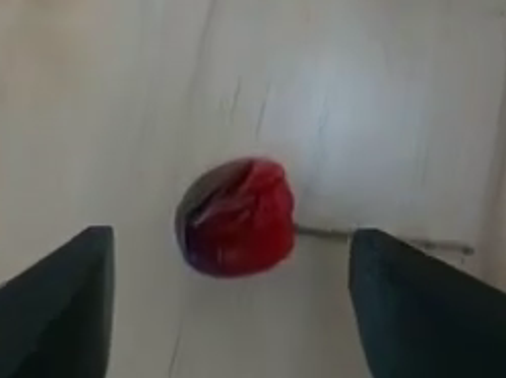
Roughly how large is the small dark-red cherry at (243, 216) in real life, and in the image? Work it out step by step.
True span ≈ 2.0 cm
Endpoints: (175, 230), (292, 207)
Apparent span = sqrt((292 - 175)^2 + (230 - 207)^2) = 119 px
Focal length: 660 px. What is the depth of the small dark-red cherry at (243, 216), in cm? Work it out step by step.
Distance from the camera = focal length * true span / apparent span = 660 * 2.0 / 119 = 11.1 cm
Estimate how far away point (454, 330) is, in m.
0.074
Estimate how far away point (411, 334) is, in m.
0.084
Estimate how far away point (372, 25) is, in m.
0.127
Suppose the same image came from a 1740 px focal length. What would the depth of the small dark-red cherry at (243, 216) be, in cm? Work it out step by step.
Distance from the camera = focal length * true span / apparent span = 1740 * 2.0 / 119 = 29.2 cm
